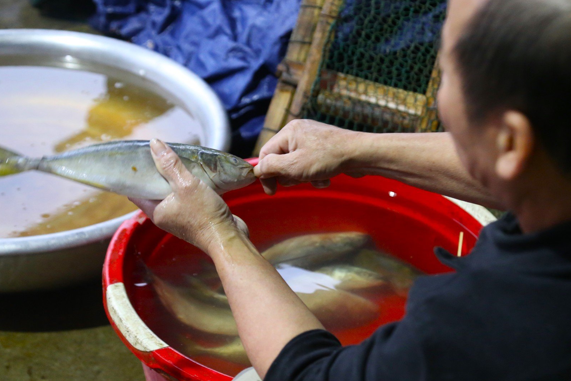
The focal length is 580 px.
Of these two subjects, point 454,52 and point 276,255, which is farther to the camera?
point 276,255

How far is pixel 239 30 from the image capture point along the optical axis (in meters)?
4.31

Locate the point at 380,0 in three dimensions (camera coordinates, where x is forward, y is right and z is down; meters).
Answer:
(3.29, 0.54, -1.08)

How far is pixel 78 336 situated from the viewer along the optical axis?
2.78 m

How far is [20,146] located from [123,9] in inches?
71.7

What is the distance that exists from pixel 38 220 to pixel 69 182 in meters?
0.36

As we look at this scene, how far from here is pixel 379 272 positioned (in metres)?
2.58

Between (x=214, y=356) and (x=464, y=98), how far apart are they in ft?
4.93

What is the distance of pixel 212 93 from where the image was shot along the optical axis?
3589 mm

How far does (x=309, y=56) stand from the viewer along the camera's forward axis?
331 centimetres

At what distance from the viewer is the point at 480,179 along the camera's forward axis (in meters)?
1.02

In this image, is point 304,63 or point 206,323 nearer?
point 206,323

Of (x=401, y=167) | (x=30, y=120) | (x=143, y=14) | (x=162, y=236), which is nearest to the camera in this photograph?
(x=401, y=167)

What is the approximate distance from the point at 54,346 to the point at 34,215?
30.9 inches

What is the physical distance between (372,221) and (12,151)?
5.18ft

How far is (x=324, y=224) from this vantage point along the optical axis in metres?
2.78

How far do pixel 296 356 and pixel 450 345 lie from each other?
0.37 m

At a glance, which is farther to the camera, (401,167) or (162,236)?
(162,236)

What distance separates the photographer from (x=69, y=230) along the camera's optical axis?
9.22 feet

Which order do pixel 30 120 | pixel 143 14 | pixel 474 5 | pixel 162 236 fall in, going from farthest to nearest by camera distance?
pixel 143 14 > pixel 30 120 > pixel 162 236 > pixel 474 5

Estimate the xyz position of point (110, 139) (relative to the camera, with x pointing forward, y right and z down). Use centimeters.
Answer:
(373, -111, -32)

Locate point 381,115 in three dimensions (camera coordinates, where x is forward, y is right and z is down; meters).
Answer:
(3.23, 0.53, -0.42)

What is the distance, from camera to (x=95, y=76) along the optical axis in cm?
433
